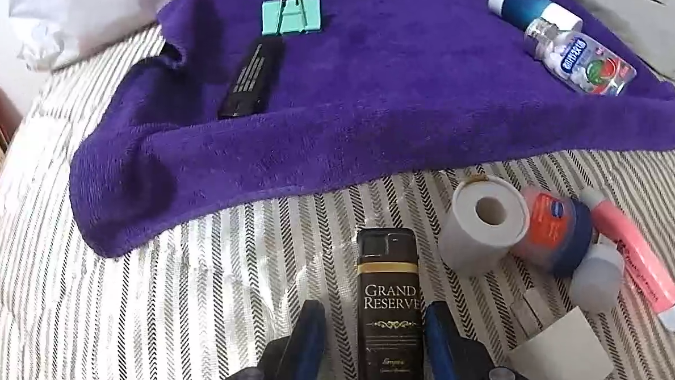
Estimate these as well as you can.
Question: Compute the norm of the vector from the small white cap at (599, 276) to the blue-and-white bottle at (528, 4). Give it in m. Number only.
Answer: 0.219

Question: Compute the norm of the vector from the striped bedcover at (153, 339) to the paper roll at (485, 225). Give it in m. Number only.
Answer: 0.136

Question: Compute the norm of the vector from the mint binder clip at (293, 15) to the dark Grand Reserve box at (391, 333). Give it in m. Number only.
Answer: 0.213

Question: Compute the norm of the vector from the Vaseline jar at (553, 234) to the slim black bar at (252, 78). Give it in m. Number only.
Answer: 0.167

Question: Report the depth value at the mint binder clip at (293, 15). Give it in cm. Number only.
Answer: 20.7

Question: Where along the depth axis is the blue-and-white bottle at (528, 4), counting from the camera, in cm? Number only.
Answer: 21.6

